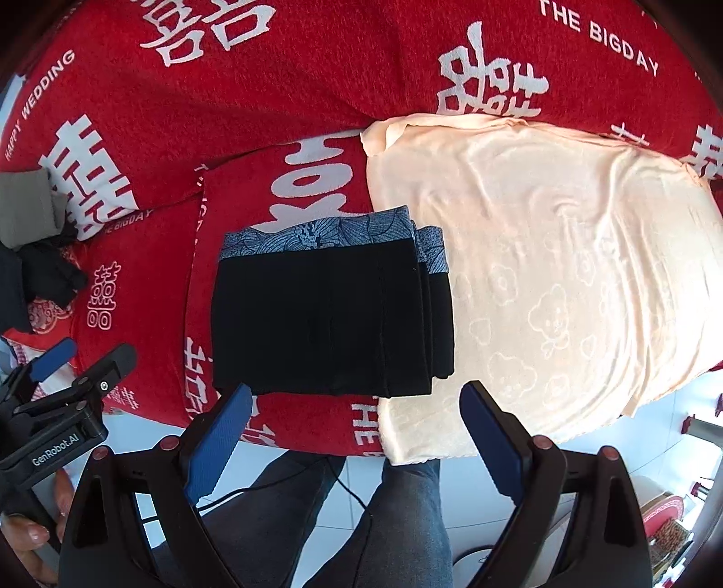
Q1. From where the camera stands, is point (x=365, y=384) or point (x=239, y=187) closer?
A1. point (x=365, y=384)

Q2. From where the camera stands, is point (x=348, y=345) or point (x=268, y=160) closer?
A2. point (x=348, y=345)

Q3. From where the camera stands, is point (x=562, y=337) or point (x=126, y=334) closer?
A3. point (x=562, y=337)

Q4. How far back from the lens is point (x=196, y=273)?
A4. 44.5 cm

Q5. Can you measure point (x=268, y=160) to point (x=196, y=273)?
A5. 24.0 cm

